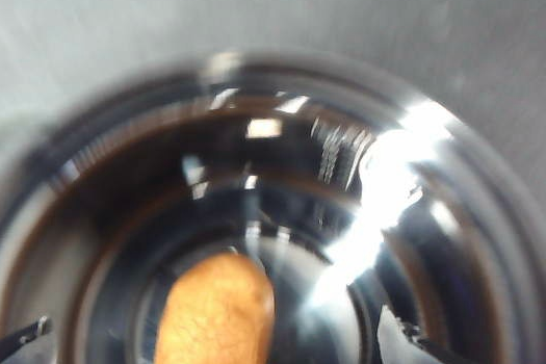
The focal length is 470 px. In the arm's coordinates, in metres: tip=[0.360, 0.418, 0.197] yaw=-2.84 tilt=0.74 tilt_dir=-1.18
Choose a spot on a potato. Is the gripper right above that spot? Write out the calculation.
Potato: pixel (213, 349)
Going straight down, the gripper lands at: (233, 360)
Offset right in the picture ≈ -0.008 m
Offset up in the picture ≈ 0.005 m
Picture right, in the arm's axes = (cos(yaw), sin(yaw)) = (cos(-2.84), sin(-2.84)) = (-0.955, -0.297)
Picture up, in the arm's axes = (-sin(yaw), cos(yaw)) = (0.297, -0.955)
Move = offset right × picture right + offset up × picture up = -0.008 × (-0.955, -0.297) + 0.005 × (0.297, -0.955) = (0.009, -0.002) m
New position = tip + move = (0.360, 0.418) + (0.009, -0.002) = (0.369, 0.416) m
Length of the move = √(0.009² + (-0.002)²) = 0.009 m
Lined up (within 0.02 m)? 0.009 < 0.02, so yes
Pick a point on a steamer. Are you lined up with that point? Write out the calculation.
Steamer: pixel (317, 357)
Going straight down, the gripper lands at: (233, 360)
Offset right in the picture ≈ 0.045 m
Offset up in the picture ≈ 0.011 m
Picture right, in the arm's axes = (cos(yaw), sin(yaw)) = (cos(-2.84), sin(-2.84)) = (-0.955, -0.297)
Picture up, in the arm's axes = (-sin(yaw), cos(yaw)) = (0.297, -0.955)
Move = offset right × picture right + offset up × picture up = 0.045 × (-0.955, -0.297) + 0.011 × (0.297, -0.955) = (-0.040, -0.024) m
New position = tip + move = (0.360, 0.418) + (-0.040, -0.024) = (0.320, 0.394) m
Length of the move = √((-0.040)² + (-0.024)²) = 0.047 m
Lined up (within 0.02 m)? 0.047 ≥ 0.02, so no
